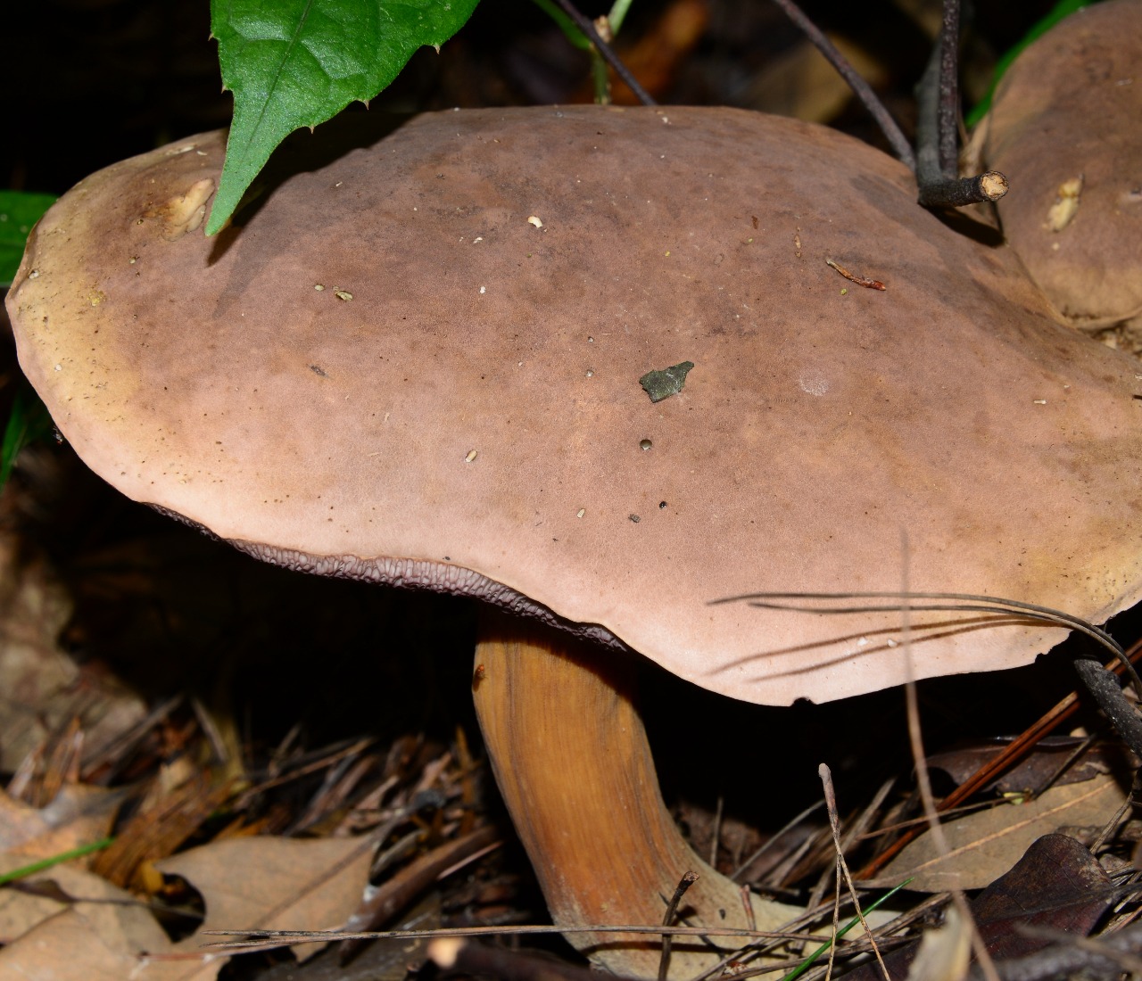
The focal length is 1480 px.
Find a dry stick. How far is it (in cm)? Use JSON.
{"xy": [411, 884], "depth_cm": 23.6}
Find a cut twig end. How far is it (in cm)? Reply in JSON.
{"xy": [964, 191], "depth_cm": 19.7}
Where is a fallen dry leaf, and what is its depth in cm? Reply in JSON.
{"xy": [1000, 837], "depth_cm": 21.1}
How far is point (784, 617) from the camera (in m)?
0.164
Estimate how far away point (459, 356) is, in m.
0.173
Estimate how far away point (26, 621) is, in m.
0.290
